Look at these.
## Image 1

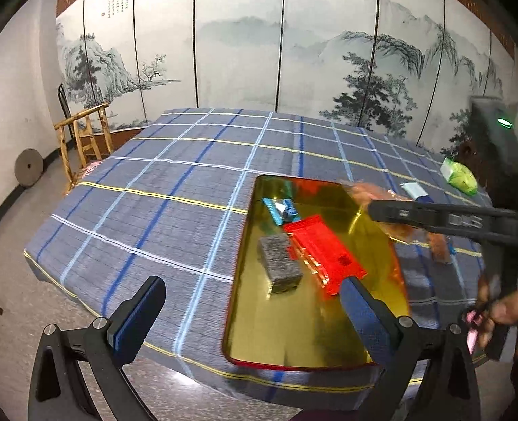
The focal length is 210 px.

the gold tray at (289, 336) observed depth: 182 millimeters
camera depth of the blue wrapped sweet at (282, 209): 281 millimeters
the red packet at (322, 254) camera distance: 239 millimeters
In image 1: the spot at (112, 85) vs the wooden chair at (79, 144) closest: The wooden chair at (79, 144)
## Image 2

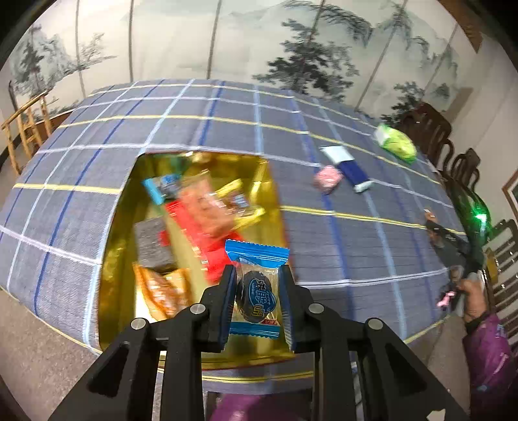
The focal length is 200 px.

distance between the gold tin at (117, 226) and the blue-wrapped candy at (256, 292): 165 millimeters
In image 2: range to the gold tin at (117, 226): 172 millimeters
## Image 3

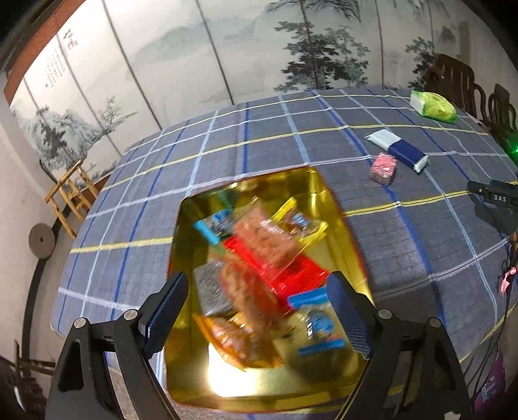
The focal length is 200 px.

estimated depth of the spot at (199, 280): 193 millimeters
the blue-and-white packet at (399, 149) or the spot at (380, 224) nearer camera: The spot at (380, 224)
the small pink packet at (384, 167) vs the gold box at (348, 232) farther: The small pink packet
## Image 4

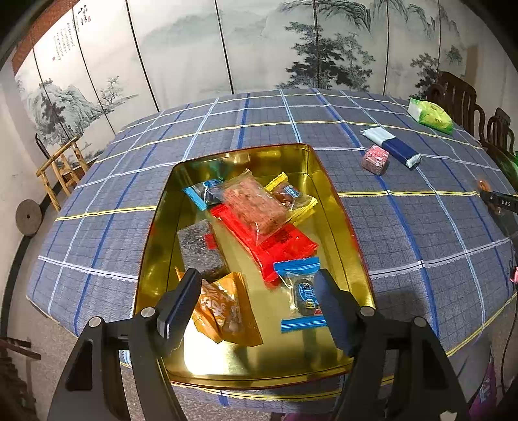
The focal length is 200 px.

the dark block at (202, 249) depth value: 177 millimeters
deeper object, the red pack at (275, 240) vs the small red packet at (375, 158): The small red packet
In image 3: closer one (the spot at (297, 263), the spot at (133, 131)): The spot at (297, 263)
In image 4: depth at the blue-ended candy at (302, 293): 144 millimeters
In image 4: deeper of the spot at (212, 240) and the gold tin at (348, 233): The spot at (212, 240)
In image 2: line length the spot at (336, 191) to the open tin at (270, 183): 149 millimeters
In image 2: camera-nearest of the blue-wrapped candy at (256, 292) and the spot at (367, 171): The blue-wrapped candy at (256, 292)
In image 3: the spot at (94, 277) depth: 268 millimeters
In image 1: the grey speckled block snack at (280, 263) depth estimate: 215 millimeters
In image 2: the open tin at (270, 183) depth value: 237 millimeters
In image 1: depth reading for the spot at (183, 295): 208 millimeters
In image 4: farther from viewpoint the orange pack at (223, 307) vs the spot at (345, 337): The orange pack at (223, 307)
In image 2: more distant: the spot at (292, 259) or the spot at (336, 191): The spot at (336, 191)
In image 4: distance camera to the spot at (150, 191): 290 millimeters
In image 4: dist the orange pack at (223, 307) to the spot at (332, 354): 99 millimeters
